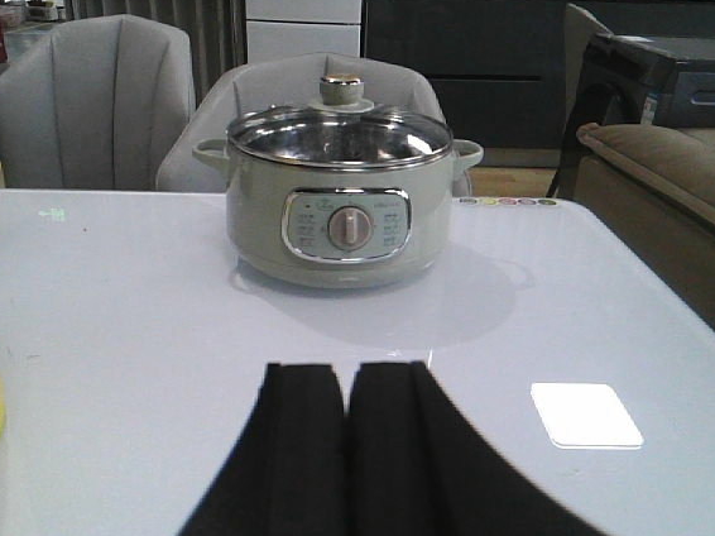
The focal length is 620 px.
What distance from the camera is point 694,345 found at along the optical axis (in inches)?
22.90

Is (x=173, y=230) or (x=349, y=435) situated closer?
(x=349, y=435)

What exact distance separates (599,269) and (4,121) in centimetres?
131.7

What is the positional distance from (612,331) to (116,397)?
1.442 feet

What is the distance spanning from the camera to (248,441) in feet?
0.31

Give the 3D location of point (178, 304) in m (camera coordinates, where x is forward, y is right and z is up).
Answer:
(0.605, -0.174, -0.035)

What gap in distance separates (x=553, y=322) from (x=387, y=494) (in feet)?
1.80

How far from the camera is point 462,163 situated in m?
0.66

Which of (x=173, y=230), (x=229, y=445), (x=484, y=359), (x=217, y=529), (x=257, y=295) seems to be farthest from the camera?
(x=173, y=230)

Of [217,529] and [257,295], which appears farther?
[257,295]

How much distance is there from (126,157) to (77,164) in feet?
0.44

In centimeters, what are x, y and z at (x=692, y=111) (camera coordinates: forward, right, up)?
(172.3, 91.4, 42.7)

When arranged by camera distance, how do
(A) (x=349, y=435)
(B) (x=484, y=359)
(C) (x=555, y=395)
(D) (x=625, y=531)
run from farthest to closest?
(B) (x=484, y=359), (C) (x=555, y=395), (D) (x=625, y=531), (A) (x=349, y=435)

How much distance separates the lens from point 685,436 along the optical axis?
0.47 m

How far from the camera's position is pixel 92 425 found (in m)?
0.45

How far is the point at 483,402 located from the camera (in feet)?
1.60

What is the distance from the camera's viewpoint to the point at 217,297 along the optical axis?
61.8 cm

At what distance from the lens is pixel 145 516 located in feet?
1.26

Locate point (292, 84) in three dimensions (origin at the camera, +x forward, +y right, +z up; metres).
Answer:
(1.017, -0.108, 0.305)

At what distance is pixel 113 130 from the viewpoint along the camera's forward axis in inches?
58.41

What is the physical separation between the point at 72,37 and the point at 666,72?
1530 mm

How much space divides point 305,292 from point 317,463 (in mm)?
547
